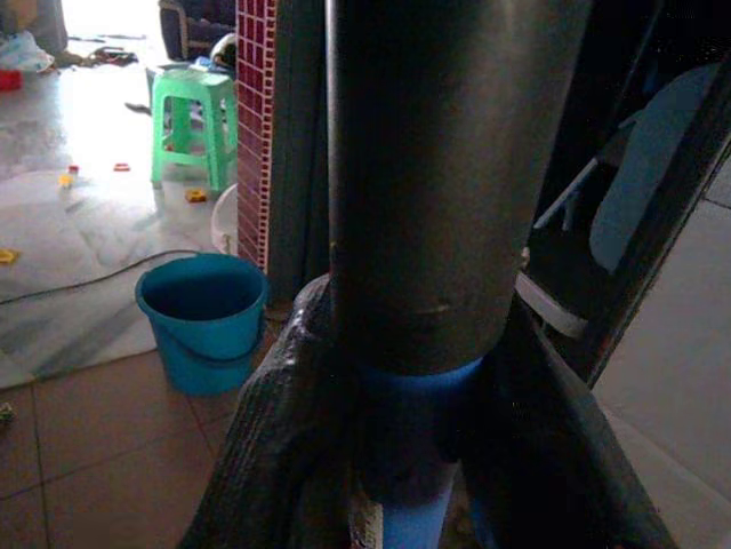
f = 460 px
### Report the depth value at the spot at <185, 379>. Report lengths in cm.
approximately 102.7 cm

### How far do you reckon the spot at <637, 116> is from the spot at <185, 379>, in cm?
approximately 118.1 cm

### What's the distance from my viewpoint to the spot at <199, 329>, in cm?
approximately 91.1 cm

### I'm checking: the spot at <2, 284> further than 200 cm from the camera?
no

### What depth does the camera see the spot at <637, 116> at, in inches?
approximately 41.3 in

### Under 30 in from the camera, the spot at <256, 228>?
no

